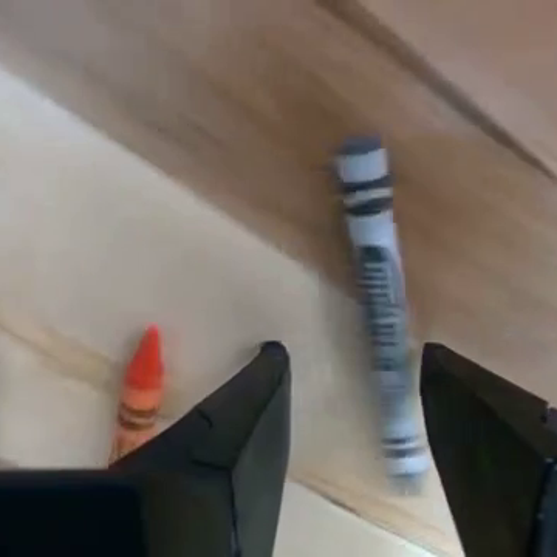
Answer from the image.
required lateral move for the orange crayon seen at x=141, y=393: Left.
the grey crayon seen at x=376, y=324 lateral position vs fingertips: 0.1 inches right.
